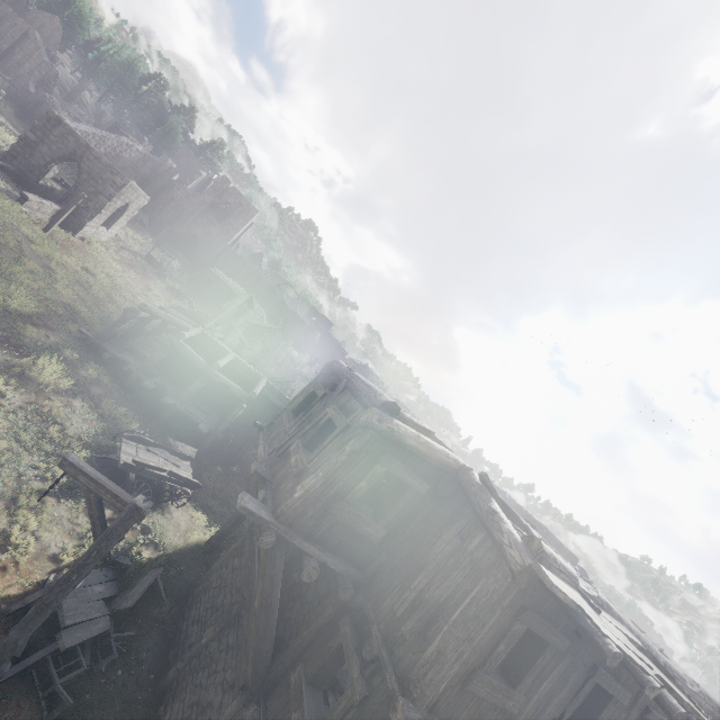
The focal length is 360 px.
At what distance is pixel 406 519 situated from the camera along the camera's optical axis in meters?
7.33

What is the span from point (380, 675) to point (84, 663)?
259 inches

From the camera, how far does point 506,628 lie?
5441 millimetres

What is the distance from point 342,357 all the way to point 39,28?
215 feet

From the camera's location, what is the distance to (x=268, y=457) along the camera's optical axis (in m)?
8.87

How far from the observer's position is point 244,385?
66.6 ft

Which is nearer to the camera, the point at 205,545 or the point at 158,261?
the point at 205,545

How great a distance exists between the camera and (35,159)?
2464 cm

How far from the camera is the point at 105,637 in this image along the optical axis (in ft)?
28.8

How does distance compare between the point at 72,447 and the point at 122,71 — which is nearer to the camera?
the point at 72,447

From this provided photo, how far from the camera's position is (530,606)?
5.54 meters

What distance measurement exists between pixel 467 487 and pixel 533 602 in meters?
2.03

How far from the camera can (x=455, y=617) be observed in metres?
5.46

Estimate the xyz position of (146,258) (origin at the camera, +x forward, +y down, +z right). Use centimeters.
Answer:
(3550, -1004, -2102)

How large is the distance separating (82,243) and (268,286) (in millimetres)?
24945

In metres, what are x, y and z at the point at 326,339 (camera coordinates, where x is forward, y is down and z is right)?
(75.00, -4.34, -6.91)

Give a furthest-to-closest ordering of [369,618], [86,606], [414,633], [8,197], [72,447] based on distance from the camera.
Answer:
[8,197] → [72,447] → [86,606] → [369,618] → [414,633]

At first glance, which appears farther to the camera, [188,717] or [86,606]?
[86,606]

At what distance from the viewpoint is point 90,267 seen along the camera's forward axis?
2386 centimetres

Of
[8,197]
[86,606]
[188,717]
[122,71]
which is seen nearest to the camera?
[188,717]

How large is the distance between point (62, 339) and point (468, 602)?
17.8m

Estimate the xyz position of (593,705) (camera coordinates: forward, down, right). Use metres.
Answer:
(6.62, 6.36, 4.29)

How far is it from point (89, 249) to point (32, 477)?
23.2 meters
